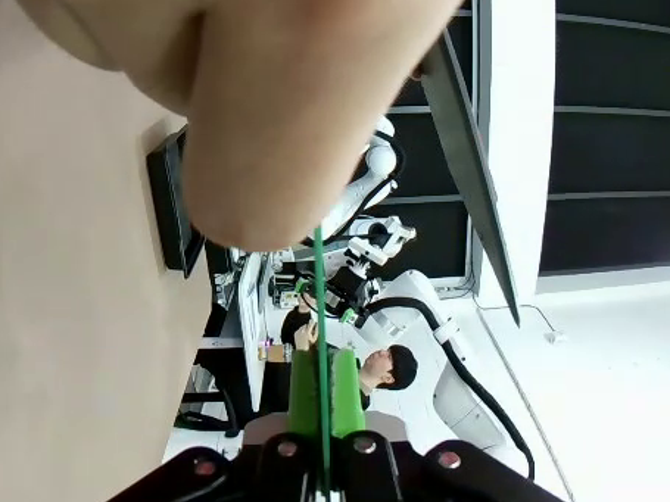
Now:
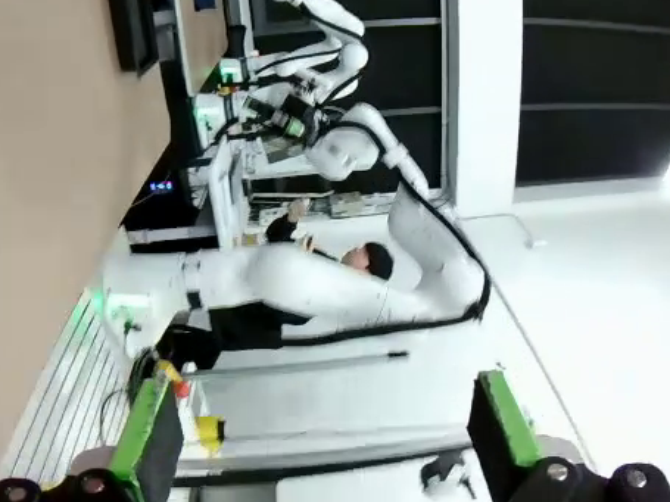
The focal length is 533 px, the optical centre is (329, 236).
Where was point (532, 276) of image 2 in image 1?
[553, 370]
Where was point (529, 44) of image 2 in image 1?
[558, 132]
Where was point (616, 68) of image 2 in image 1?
[643, 156]
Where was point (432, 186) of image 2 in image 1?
[455, 274]
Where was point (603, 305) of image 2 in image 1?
[623, 401]
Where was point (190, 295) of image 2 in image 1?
hidden
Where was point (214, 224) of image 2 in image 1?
[240, 334]
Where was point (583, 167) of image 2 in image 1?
[607, 255]
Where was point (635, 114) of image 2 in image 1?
[660, 201]
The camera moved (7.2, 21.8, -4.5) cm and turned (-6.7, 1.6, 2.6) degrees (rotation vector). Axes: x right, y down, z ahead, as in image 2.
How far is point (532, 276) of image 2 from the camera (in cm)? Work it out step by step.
Match in image 1: (553, 370)
Lens distortion: too large to triangulate
Depth ≈ 440.5 cm
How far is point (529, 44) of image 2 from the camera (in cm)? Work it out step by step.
Match in image 1: (558, 132)
Lens distortion: too large to triangulate
Depth ≈ 474.9 cm
